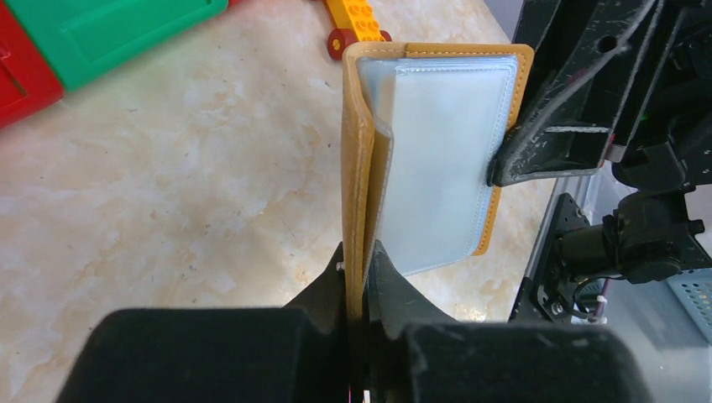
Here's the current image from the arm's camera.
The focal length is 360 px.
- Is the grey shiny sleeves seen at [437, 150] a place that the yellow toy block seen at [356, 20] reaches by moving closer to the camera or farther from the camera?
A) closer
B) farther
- A)
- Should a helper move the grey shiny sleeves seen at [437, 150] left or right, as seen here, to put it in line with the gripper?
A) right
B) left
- B)
